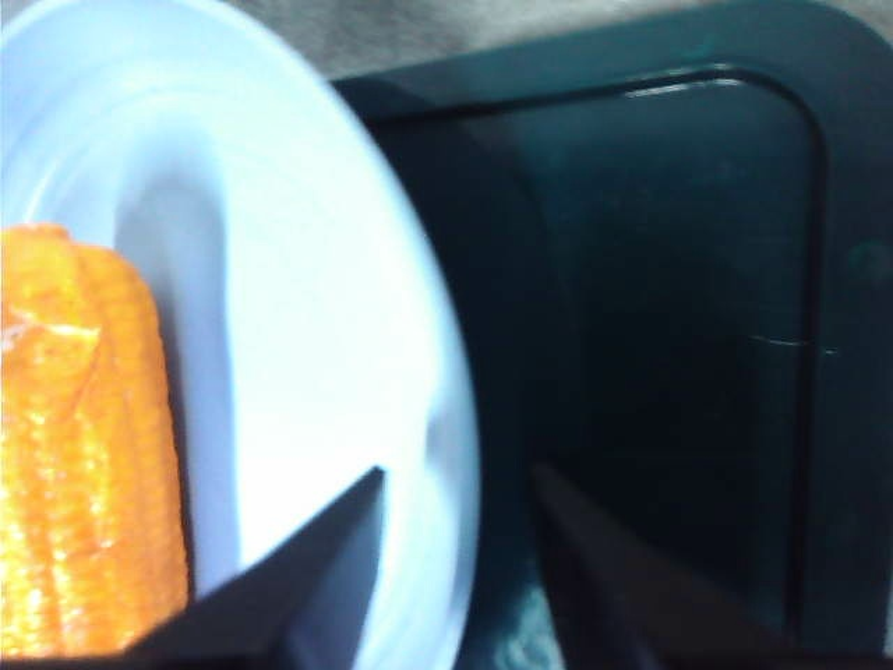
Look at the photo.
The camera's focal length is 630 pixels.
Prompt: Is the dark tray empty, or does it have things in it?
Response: The visible part of the tray's flat inner area looks empty.

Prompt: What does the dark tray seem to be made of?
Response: Probably plastic

Prompt: Would you say the end effector should go up or down, in its camera view, to point directly at the flat black tray near column 670, row 279?
Response: up

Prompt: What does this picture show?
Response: A close view from a gripper of an orange-yellow ear of corn on a pale blue dish, beside a dark tray.

